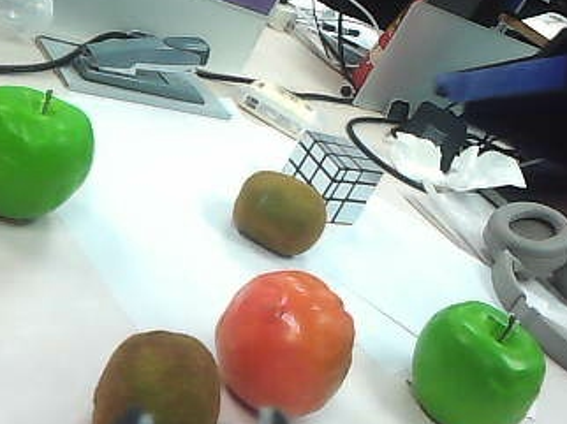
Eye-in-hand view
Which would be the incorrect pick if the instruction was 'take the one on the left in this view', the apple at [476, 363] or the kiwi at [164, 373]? the apple
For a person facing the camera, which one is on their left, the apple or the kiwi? the apple
